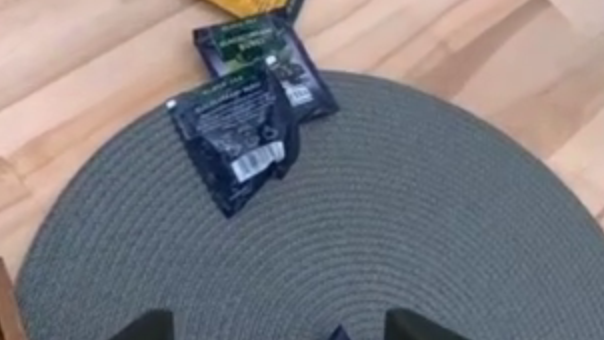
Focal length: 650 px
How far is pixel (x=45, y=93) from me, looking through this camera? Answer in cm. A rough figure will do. I'd estimate 34 cm.
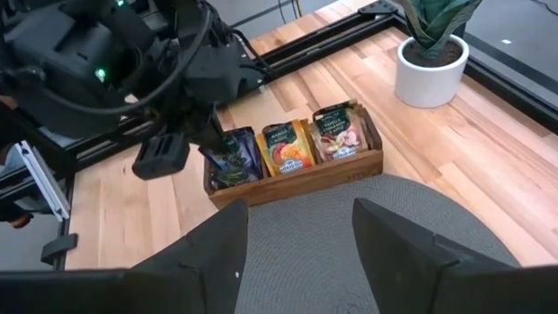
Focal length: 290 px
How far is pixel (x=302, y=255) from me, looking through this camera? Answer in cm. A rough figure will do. I'd estimate 37 cm.
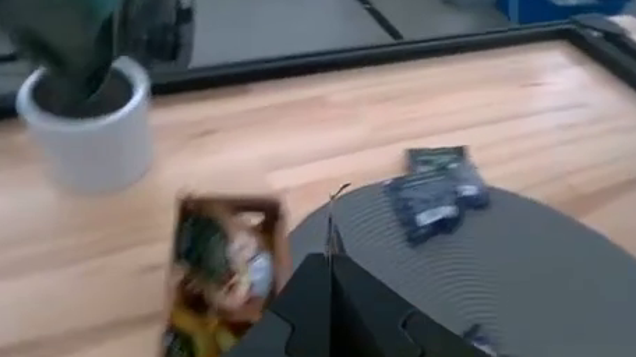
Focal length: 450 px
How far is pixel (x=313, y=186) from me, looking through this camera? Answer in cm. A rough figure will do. I'd estimate 42 cm.
